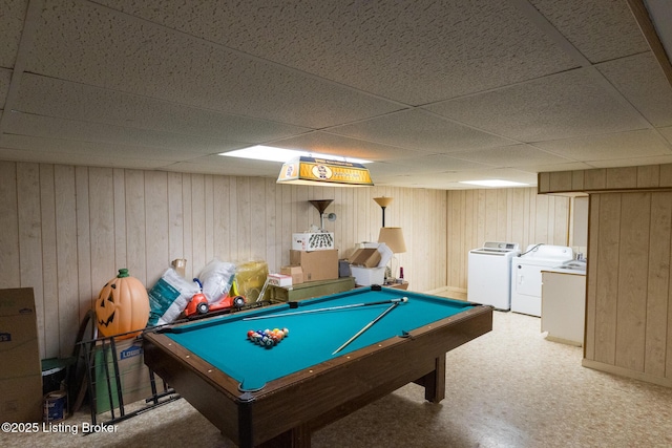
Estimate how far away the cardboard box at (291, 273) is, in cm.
423.6
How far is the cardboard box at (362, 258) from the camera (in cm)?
499.2
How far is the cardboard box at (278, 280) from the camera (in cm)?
411.3
